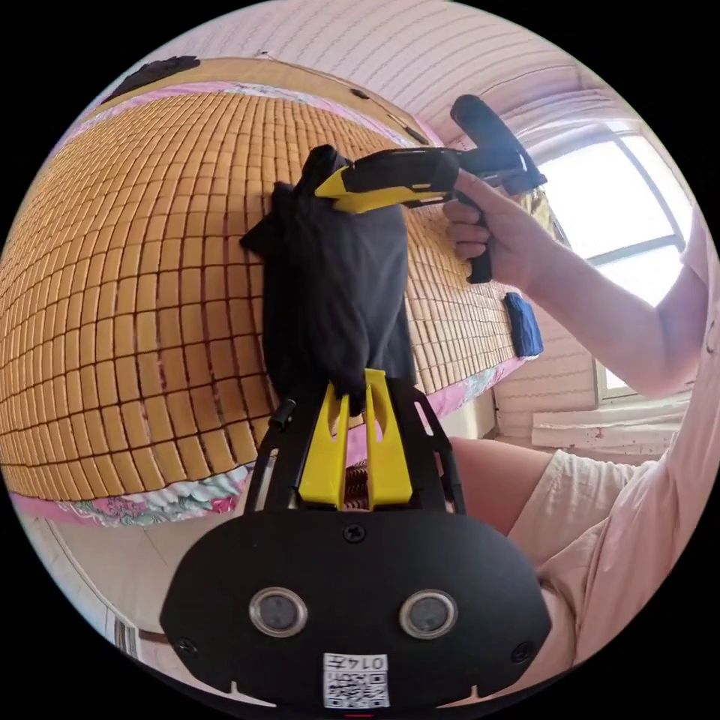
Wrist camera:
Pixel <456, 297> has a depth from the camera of 0.448m.
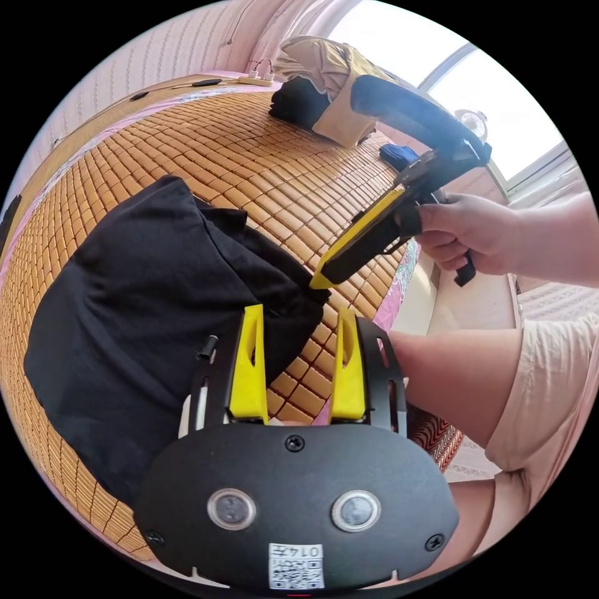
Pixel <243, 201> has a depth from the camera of 0.222m.
